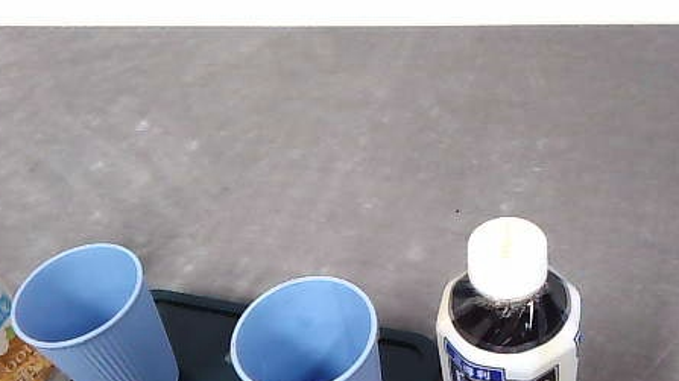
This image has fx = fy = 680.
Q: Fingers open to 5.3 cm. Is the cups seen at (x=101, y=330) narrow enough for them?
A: nope
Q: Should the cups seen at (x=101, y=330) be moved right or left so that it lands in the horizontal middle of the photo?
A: right
